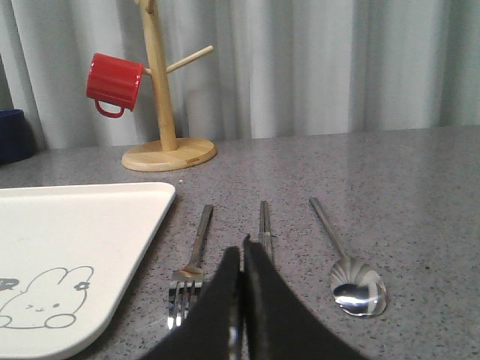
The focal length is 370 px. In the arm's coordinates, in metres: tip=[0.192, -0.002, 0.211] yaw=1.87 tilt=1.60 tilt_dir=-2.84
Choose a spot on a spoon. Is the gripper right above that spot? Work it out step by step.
Spoon: pixel (358, 288)
Where the gripper would land: below the image
Gap right in the image ≈ 0.070 m
Gap up in the image ≈ 0.116 m
Image right, in the arm's axes = (cos(yaw), sin(yaw)) = (cos(1.87), sin(1.87)) = (-0.295, 0.956)
Image up, in the arm's axes = (-sin(yaw), cos(yaw)) = (-0.956, -0.295)
Move = gap right · image right + gap up · image up = 0.070 · (-0.295, 0.956) + 0.116 · (-0.956, -0.295) = (-0.132, 0.033) m
Goal = tip + move = (0.192, -0.002) + (-0.132, 0.033) = (0.060, 0.031) m
Distance to move = √((-0.132)² + 0.033²) = 0.136 m
Lined up (within 0.02 m)? 0.136 ≥ 0.02, so no
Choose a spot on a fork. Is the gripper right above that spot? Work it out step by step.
Fork: pixel (196, 248)
Where the gripper would land: below the image
Gap right in the image ≈ -0.050 m
Gap up in the image ≈ 0.186 m
Image right, in the arm's axes = (cos(yaw), sin(yaw)) = (cos(1.87), sin(1.87)) = (-0.295, 0.956)
Image up, in the arm's axes = (-sin(yaw), cos(yaw)) = (-0.956, -0.295)
Move = gap right · image right + gap up · image up = -0.050 · (-0.295, 0.956) + 0.186 · (-0.956, -0.295) = (-0.163, -0.103) m
Goal = tip + move = (0.192, -0.002) + (-0.163, -0.103) = (0.029, -0.105) m
Distance to move = √((-0.163)² + (-0.103)²) = 0.193 m
Lined up (within 0.02 m)? 0.193 ≥ 0.02, so no
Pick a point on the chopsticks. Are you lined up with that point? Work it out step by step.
Chopsticks: pixel (263, 222)
Where the gripper would land: below the image
Gap right in the image ≈ 0.011 m
Gap up in the image ≈ 0.230 m
Image right, in the arm's axes = (cos(yaw), sin(yaw)) = (cos(1.87), sin(1.87)) = (-0.295, 0.956)
Image up, in the arm's axes = (-sin(yaw), cos(yaw)) = (-0.956, -0.295)
Move = gap right · image right + gap up · image up = 0.011 · (-0.295, 0.956) + 0.230 · (-0.956, -0.295) = (-0.223, -0.057) m
Goal = tip + move = (0.192, -0.002) + (-0.223, -0.057) = (-0.031, -0.059) m
Distance to move = √((-0.223)² + (-0.057)²) = 0.230 m
Lined up (within 0.02 m)? 0.230 ≥ 0.02, so no
